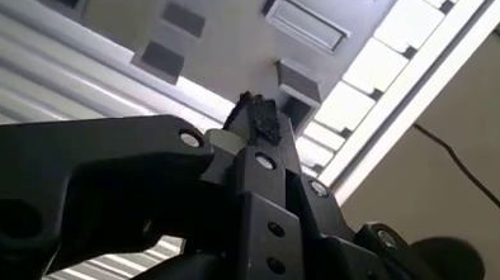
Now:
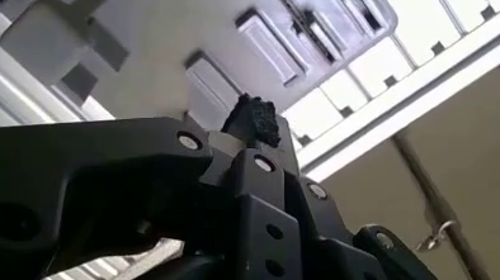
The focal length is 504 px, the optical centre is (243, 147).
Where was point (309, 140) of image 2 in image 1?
[414, 50]
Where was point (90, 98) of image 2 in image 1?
[181, 77]
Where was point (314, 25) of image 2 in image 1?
out of view
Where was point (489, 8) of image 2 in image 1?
out of view
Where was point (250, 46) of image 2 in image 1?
out of view
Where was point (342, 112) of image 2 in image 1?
[441, 8]
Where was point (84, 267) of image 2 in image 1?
hidden
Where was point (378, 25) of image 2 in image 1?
out of view
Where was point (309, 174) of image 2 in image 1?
[425, 86]
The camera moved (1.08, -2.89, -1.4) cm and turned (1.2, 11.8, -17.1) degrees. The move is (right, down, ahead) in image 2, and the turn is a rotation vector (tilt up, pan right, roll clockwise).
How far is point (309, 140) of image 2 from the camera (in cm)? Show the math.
In image 1: (414, 50)
Lens distortion: small
Corrected for the turn = (414, 50) rotated by (-1.2, -11.8, 17.1) degrees = (323, 102)
Disparity in y = 102 - 140 = -38 px
Pixels from centre = 102 - 147 = -45 px
Depth = (focal length · move down - pixels from centre · move ahead) / disparity = (504 · (-2.89) - (-45) · (-1.4)) / (-38) = (-1456.56 - 63) / (-38) = -1519.56 / (-38) = 40.0 cm
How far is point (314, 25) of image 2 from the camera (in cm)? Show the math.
In image 1: out of view, so can't triangulate
Depth by eye ≈ 34.0 cm
